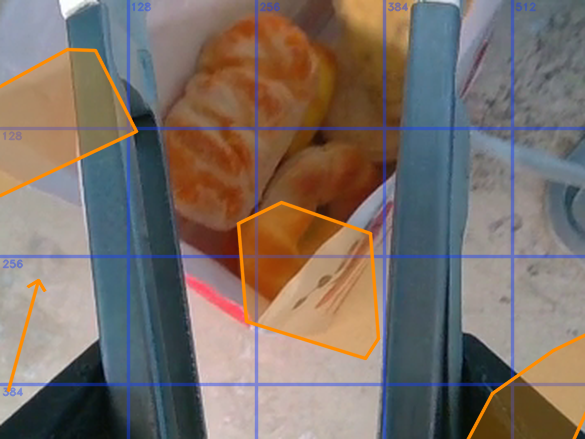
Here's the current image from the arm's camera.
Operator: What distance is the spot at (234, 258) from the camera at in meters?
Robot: 0.362 meters
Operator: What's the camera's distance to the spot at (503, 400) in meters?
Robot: 0.074 meters
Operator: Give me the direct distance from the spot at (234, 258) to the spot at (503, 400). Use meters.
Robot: 0.293 meters
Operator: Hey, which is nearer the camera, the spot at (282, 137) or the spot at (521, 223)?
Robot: the spot at (282, 137)
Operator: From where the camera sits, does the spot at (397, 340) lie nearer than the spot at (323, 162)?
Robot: yes
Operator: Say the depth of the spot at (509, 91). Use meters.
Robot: 0.434 meters
